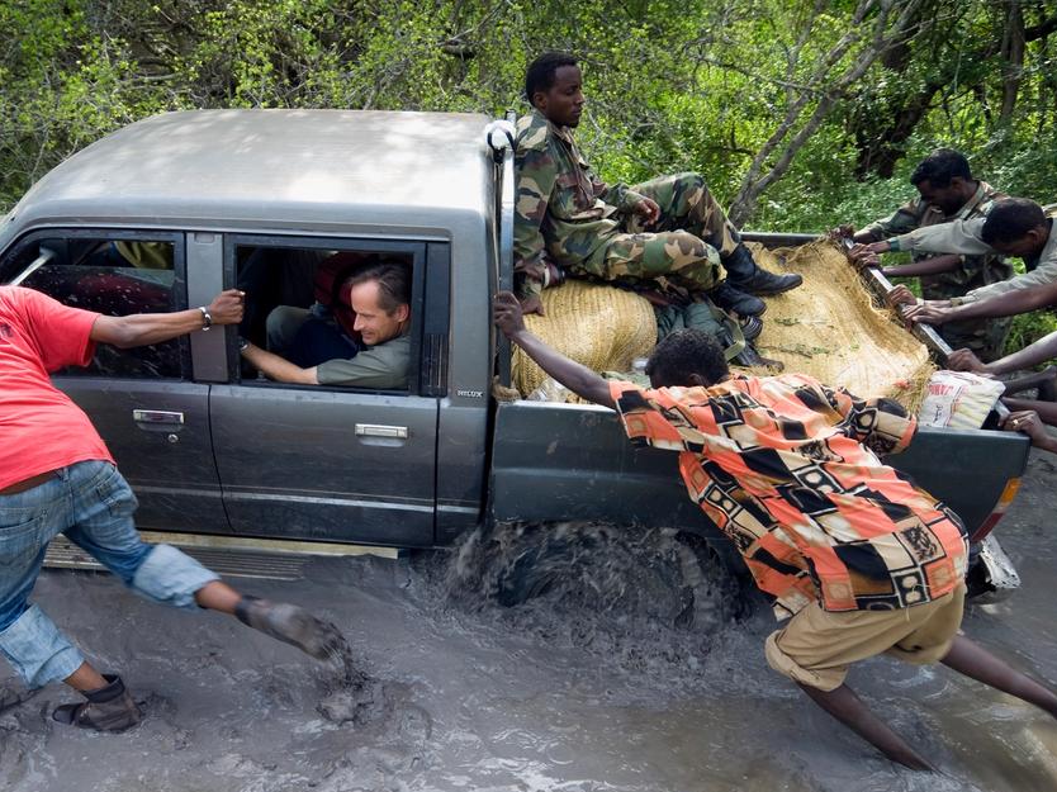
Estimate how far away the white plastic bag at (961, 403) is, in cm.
309.2
